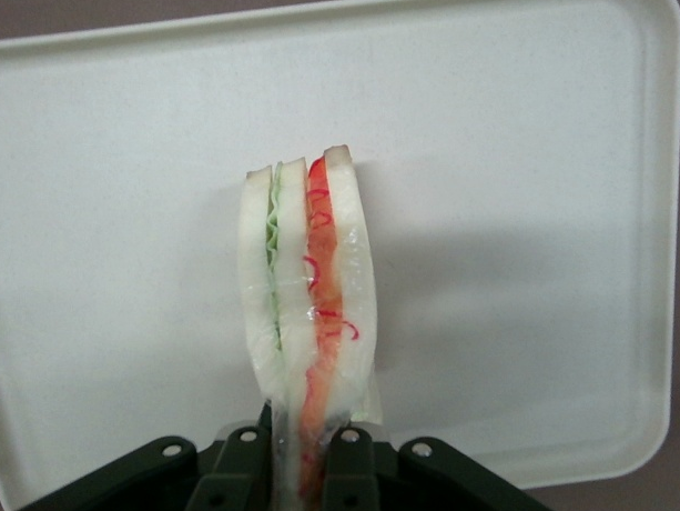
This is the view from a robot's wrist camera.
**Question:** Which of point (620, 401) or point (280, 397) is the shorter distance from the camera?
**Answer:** Point (280, 397)

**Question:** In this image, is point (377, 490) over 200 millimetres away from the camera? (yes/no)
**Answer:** No

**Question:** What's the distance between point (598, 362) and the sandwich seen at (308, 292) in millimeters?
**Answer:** 188 millimetres

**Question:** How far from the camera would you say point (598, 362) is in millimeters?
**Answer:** 241 millimetres

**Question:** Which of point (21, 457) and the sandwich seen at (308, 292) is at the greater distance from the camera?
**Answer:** Point (21, 457)

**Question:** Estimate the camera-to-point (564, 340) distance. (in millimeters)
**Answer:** 238 millimetres

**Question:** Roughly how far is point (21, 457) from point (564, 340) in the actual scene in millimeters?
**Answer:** 316 millimetres

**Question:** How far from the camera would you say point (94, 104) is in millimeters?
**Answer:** 212 millimetres

